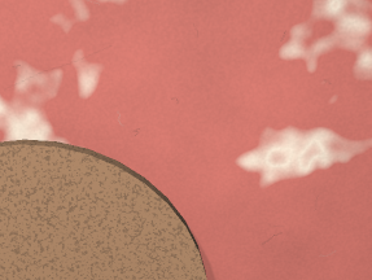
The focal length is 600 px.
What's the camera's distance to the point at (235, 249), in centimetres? 16.8
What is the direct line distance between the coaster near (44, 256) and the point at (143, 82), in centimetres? 5.5
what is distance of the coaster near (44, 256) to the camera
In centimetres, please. 16.1
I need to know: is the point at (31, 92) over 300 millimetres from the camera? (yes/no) No.
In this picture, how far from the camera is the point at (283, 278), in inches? 6.8
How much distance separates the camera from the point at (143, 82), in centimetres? 15.1
